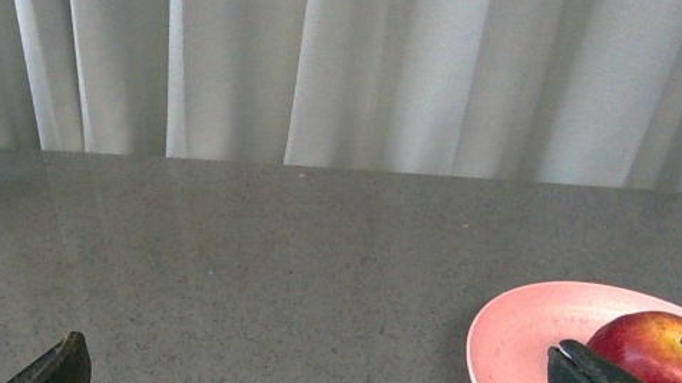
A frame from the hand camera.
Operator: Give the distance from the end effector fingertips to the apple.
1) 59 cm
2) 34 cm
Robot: 2
